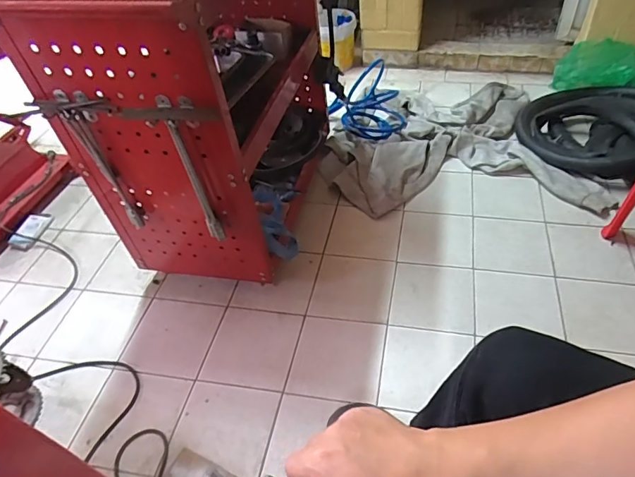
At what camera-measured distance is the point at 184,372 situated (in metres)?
1.06

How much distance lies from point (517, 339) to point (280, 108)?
128.0cm

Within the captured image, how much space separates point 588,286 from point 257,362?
84.8 centimetres

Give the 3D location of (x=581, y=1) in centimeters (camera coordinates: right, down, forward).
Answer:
(106.7, -95.7, 176.5)

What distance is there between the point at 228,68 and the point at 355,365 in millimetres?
823

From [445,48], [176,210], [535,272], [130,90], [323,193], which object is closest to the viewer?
[130,90]

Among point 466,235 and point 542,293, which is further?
point 466,235

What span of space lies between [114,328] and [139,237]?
0.25 meters

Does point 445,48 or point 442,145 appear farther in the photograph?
point 445,48

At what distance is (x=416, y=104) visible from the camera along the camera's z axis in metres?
1.76

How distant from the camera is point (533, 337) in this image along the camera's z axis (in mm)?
443

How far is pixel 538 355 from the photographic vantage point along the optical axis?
1.363ft

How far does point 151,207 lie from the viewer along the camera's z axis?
1025mm

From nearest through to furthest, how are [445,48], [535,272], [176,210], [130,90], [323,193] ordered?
[130,90] → [176,210] → [535,272] → [323,193] → [445,48]

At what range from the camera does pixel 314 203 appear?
4.684 feet

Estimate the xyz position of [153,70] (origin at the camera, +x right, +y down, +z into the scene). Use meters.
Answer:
(-0.265, -0.273, 0.762)

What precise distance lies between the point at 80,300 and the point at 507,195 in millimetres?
1262

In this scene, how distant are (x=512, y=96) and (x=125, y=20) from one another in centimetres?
152.6

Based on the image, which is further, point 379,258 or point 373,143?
point 373,143

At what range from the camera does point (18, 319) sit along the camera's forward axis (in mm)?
1242

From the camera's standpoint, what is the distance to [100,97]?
0.81m

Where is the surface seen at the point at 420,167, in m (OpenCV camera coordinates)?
(0.333, -0.228, 1.442)

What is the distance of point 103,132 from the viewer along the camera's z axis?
88.5 cm
